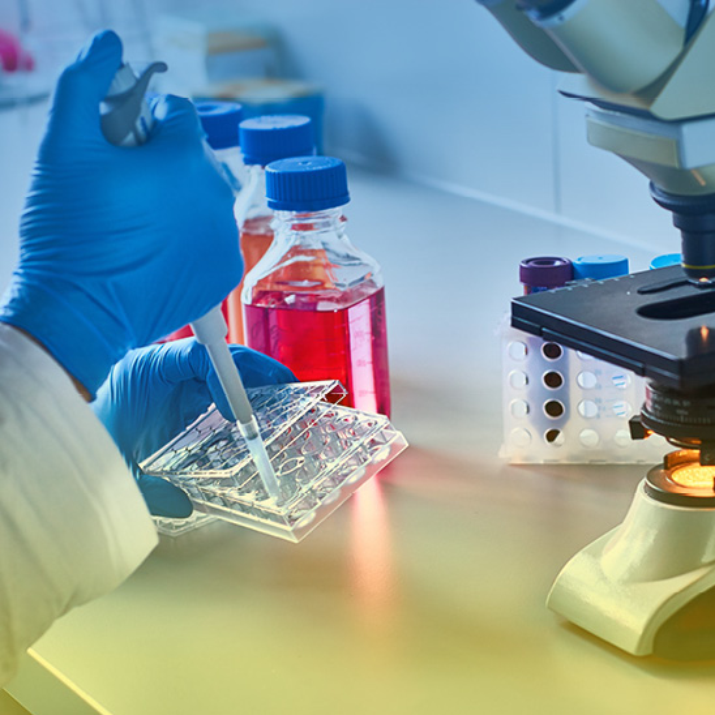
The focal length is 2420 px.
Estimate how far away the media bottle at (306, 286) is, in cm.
161.2
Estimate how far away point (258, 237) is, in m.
1.710
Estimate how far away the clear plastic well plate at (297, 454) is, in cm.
148.7
